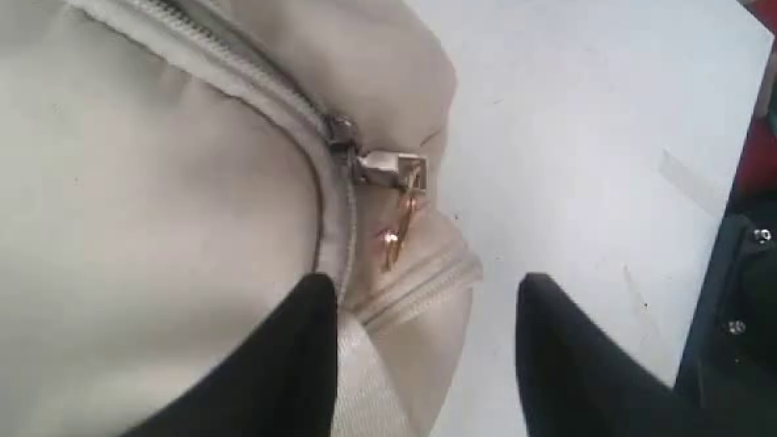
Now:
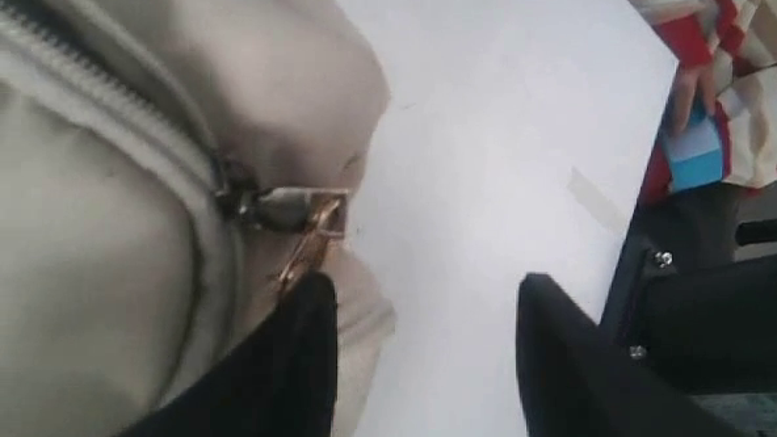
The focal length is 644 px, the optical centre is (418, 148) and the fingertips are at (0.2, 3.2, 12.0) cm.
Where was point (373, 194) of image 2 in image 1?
[460, 175]
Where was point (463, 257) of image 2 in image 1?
[552, 231]
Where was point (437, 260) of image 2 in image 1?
[525, 233]
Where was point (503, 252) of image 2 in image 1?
[591, 227]
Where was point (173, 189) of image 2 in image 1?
[299, 141]
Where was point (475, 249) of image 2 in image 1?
[563, 224]
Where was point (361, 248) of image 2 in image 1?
[447, 211]
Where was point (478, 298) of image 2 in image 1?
[568, 268]
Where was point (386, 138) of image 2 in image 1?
[471, 127]
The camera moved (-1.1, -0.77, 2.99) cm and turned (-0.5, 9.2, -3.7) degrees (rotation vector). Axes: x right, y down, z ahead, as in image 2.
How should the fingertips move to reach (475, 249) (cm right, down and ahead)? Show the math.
Same point in image 1: (563, 224)
Lens distortion: small, but the point shifts too little to triangulate reliably
Estimated depth ≈ 35.5 cm
Right of the camera = (x - centre x) * depth / focal length = (475 - 418) * 35.5 / 644 = 3.1 cm
Down from the camera = (y - centre y) * depth / focal length = (249 - 148) * 35.5 / 644 = 5.6 cm
Offset = (right, down, depth) - fingertips = (3.1, 5.6, 35.5) - (0.2, 3.2, 12.0) = (2.9, 2.4, 23.5) cm
Between the fingers? no
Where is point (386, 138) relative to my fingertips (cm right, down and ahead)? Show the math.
Same point in image 1: (471, 127)
Lens distortion: small, but the point shifts too little to triangulate reliably
Estimated depth ≈ 34.9 cm
Right of the camera = (x - centre x) * depth / focal length = (386 - 418) * 34.9 / 644 = -1.7 cm
Down from the camera = (y - centre y) * depth / focal length = (138 - 148) * 34.9 / 644 = -0.5 cm
Offset = (right, down, depth) - fingertips = (-1.7, -0.5, 34.9) - (0.2, 3.2, 12.0) = (-1.9, -3.7, 22.9) cm
Between the fingers? no
